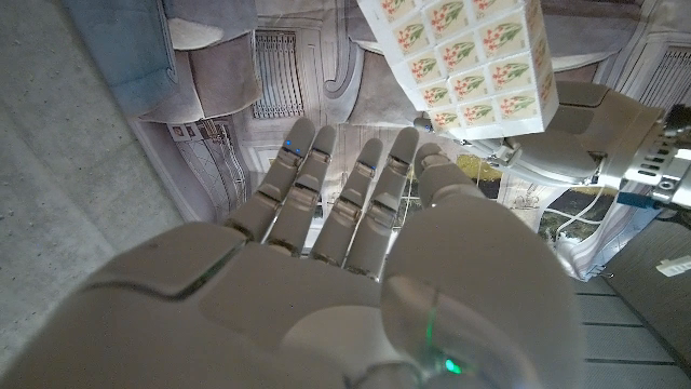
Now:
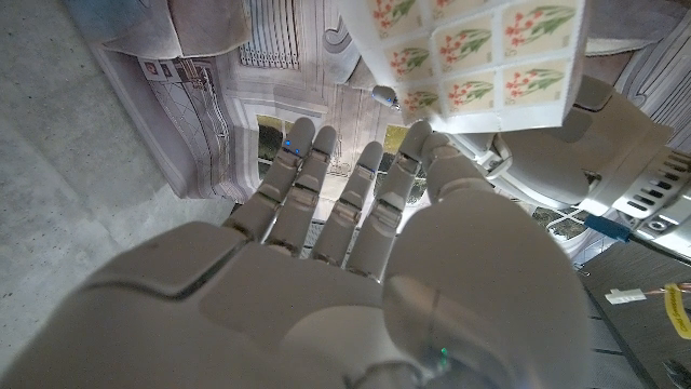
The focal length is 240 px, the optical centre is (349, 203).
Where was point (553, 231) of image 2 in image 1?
[565, 235]
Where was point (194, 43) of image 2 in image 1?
[214, 106]
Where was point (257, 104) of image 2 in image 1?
[269, 149]
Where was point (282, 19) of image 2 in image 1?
[287, 78]
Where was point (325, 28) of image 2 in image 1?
[324, 79]
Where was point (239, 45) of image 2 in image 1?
[252, 103]
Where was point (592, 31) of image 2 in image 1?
[555, 52]
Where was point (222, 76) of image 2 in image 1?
[238, 130]
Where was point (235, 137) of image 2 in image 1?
[251, 181]
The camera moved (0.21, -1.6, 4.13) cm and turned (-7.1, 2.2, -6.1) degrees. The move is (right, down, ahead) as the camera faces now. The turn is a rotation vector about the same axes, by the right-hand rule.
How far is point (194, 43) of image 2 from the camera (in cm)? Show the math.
Same point in image 1: (214, 106)
Lens distortion: small, but non-square pixels can throw off triangulation
Estimated depth ~ 54.4 cm
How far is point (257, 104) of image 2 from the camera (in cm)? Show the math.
Same point in image 1: (269, 149)
Lens distortion: small, but non-square pixels can throw off triangulation
Estimated depth ~ 63.1 cm
